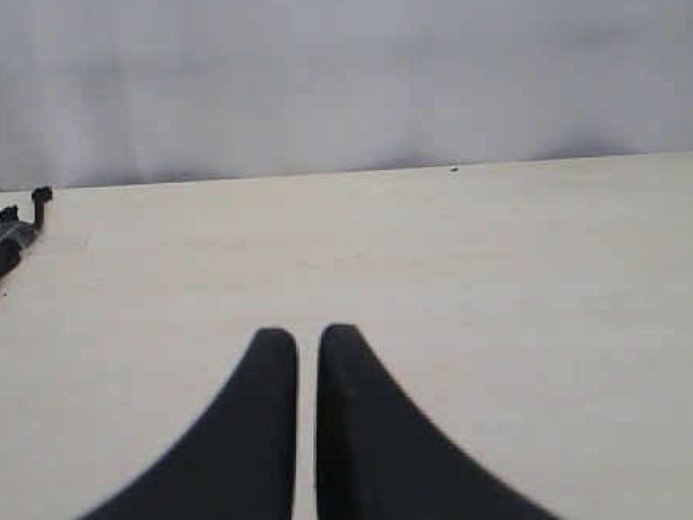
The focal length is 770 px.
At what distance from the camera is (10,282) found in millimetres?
575

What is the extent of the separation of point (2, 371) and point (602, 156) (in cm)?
55.5

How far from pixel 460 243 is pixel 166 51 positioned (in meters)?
0.31

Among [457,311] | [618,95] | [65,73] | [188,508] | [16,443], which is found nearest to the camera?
[188,508]

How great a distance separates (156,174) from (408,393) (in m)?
0.39

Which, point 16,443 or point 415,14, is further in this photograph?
point 415,14

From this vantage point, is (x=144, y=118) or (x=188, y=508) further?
(x=144, y=118)

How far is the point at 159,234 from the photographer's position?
0.64m

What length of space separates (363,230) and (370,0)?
203 millimetres

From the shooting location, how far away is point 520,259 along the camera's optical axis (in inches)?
23.03

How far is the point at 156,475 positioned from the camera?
7.4 centimetres

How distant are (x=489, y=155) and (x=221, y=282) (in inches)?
12.37

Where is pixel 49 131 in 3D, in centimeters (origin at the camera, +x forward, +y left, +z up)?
(70.9, 28.0, 12.1)

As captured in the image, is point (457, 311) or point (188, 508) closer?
point (188, 508)

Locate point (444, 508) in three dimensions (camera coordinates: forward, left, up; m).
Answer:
(0.070, -0.008, -0.021)

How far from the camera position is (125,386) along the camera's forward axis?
18.33 inches

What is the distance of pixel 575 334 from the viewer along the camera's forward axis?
503 mm

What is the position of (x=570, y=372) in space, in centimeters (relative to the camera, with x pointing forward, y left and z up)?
(47.0, -12.9, -6.4)

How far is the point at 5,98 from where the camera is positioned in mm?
689

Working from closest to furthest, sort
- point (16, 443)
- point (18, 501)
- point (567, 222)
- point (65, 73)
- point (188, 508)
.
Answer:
point (188, 508)
point (18, 501)
point (16, 443)
point (567, 222)
point (65, 73)

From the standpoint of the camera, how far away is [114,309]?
53.9cm

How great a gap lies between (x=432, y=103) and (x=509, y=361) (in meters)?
0.31

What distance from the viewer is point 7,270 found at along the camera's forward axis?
0.59m
